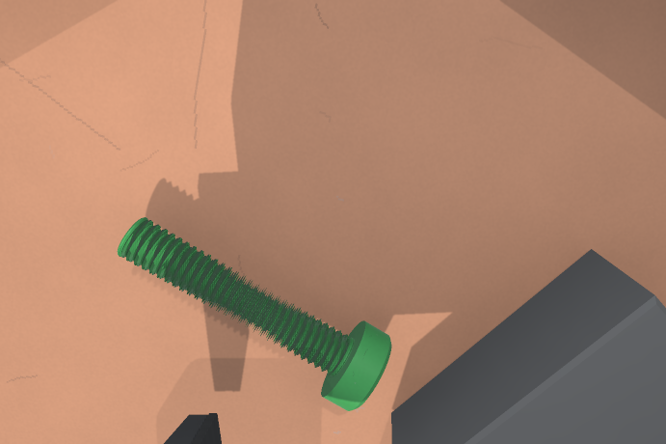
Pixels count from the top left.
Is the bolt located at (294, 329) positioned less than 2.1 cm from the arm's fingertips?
No.
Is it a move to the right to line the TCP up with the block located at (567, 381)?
Yes.
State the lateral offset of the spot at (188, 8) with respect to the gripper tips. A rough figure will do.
Left 6 cm.
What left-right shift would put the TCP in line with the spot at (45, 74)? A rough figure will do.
Left 9 cm.
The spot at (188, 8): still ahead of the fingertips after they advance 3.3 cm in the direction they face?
No.
